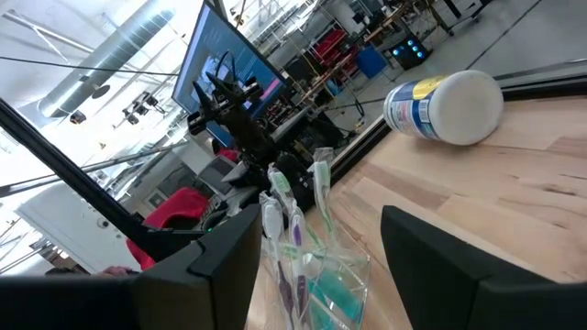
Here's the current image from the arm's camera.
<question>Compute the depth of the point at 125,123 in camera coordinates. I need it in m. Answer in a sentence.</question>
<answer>In camera coordinates, the point at 125,123 has a depth of 4.90 meters.</answer>
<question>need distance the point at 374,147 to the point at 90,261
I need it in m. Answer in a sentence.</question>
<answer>The point at 374,147 and the point at 90,261 are 4.32 meters apart.</answer>
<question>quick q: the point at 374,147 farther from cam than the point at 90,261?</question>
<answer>No</answer>
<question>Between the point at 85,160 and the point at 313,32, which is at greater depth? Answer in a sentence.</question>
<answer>Depth comparison of the point at 85,160 and the point at 313,32: the farther is the point at 313,32.</answer>
